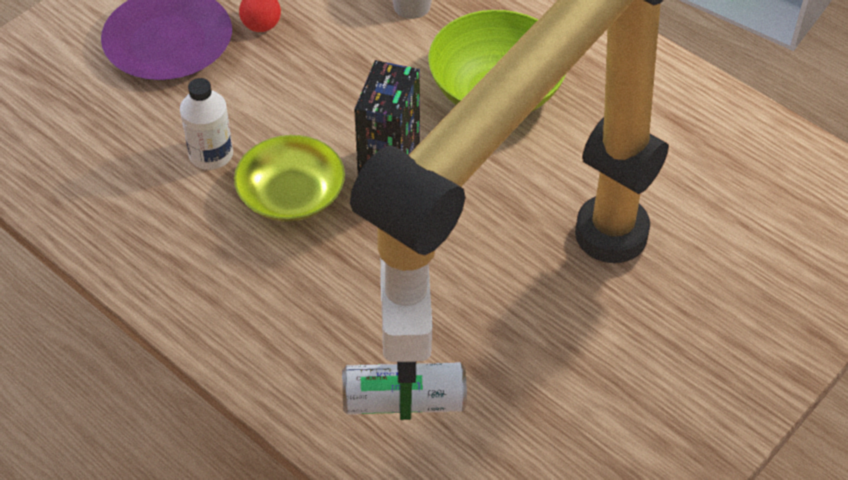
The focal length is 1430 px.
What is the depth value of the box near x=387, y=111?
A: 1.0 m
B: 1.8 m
B
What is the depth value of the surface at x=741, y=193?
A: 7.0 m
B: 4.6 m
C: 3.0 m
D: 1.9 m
D
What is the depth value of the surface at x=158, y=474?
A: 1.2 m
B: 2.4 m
B
